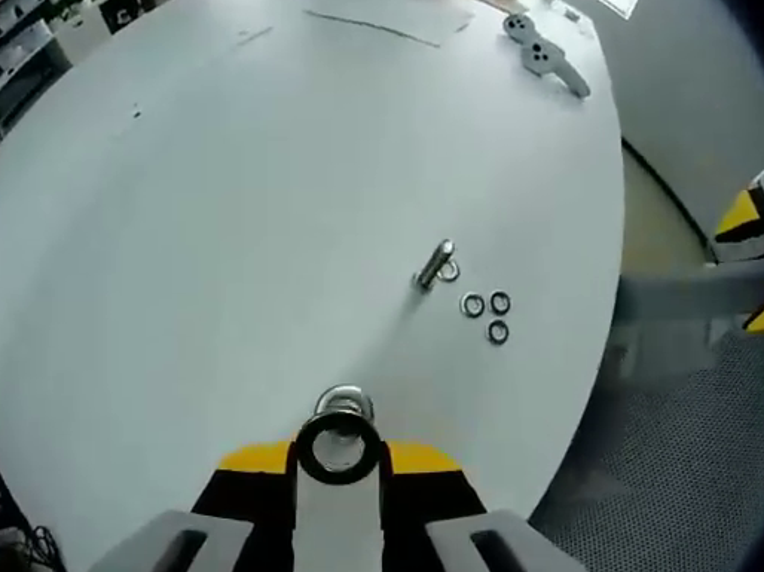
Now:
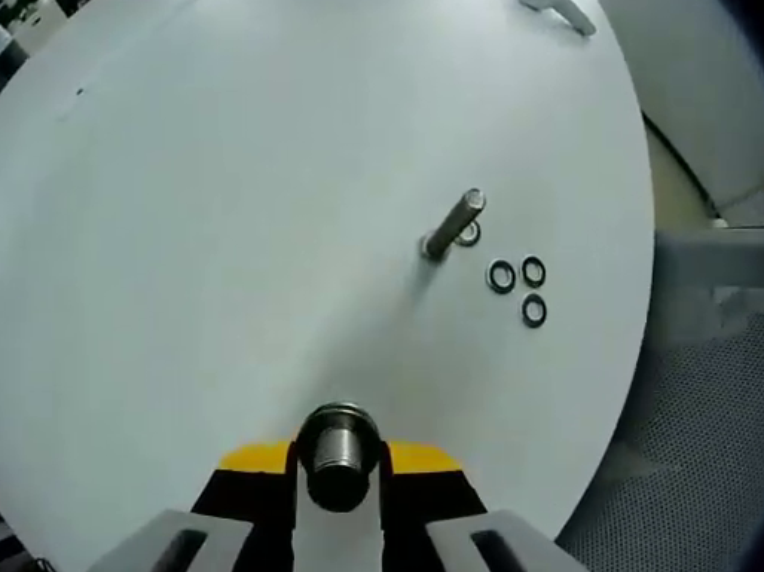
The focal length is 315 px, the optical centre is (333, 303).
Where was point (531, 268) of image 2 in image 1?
[498, 300]
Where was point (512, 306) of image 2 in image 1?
[480, 329]
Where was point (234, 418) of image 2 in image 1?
[260, 400]
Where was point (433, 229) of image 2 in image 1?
[421, 268]
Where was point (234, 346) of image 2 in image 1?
[266, 345]
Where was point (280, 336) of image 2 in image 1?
[302, 340]
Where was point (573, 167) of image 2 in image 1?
[545, 220]
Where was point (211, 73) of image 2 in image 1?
[256, 124]
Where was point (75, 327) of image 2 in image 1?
[124, 319]
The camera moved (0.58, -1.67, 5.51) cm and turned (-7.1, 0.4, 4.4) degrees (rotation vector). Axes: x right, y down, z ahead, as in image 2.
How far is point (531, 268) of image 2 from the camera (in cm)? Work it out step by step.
Match in image 1: (498, 300)
Lens distortion: too large to triangulate
Depth by eye ≈ 15.9 cm
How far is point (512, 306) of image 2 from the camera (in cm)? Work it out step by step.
Match in image 1: (480, 329)
Lens distortion: too large to triangulate
Depth by eye ≈ 15.6 cm
